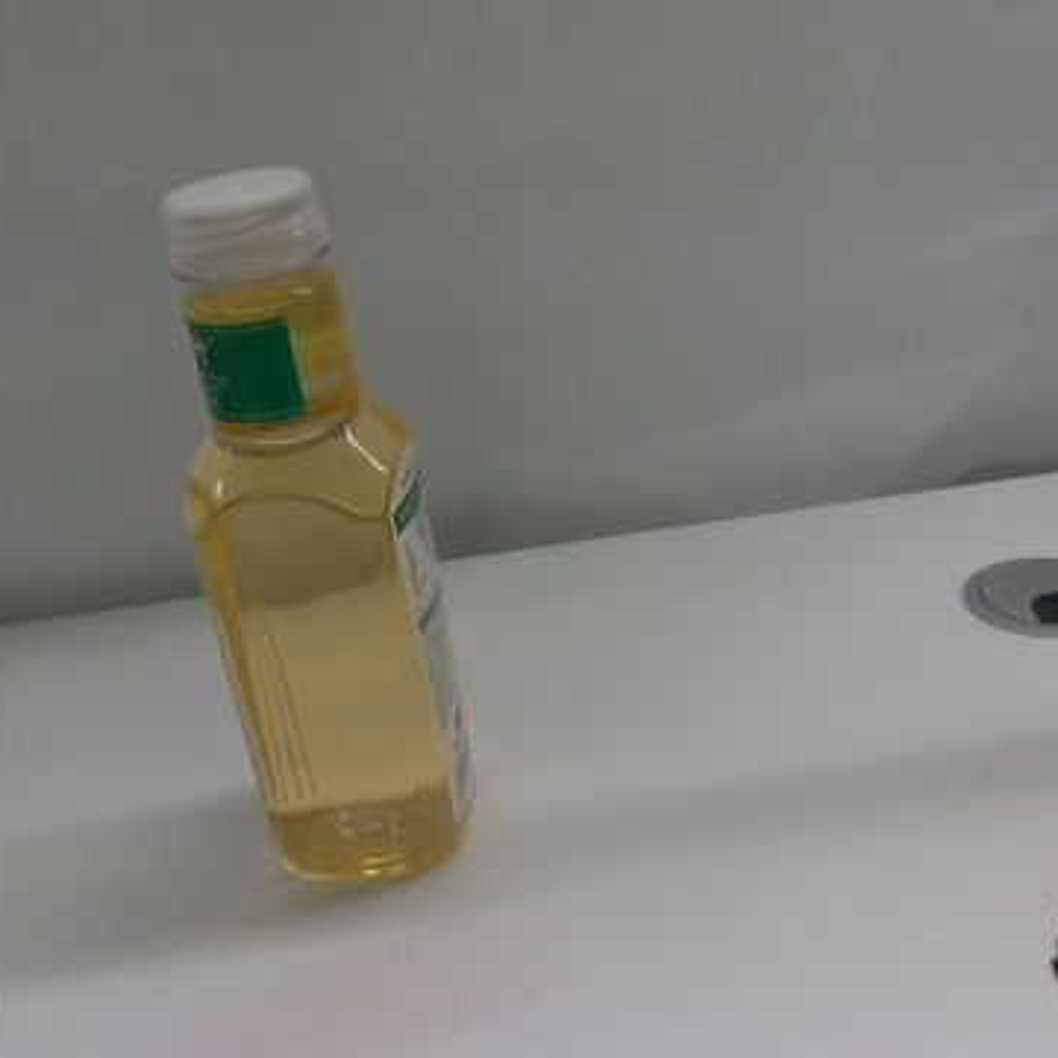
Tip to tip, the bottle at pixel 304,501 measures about 20 cm.
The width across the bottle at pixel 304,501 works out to 6 cm.
